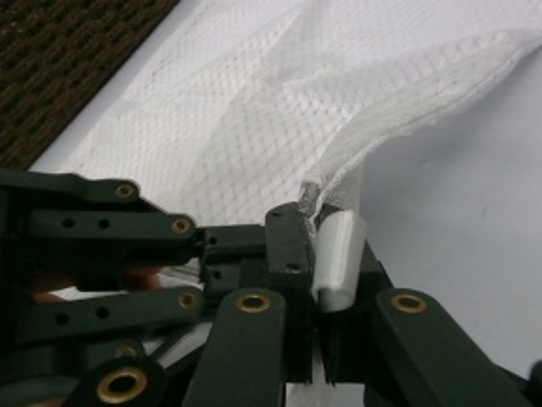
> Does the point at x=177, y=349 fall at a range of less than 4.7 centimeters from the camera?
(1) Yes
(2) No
(2) No
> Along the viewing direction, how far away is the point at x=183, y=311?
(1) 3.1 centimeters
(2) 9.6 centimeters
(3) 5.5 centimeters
(2) 9.6 centimeters
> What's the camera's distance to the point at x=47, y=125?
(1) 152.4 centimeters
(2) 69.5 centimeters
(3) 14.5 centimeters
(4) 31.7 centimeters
(4) 31.7 centimeters
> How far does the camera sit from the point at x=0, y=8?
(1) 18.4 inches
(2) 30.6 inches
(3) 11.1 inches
(3) 11.1 inches
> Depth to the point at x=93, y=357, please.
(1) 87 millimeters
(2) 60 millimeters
(1) 87 millimeters
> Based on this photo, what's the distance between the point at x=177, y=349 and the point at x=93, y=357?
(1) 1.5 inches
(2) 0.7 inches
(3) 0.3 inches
(2) 0.7 inches
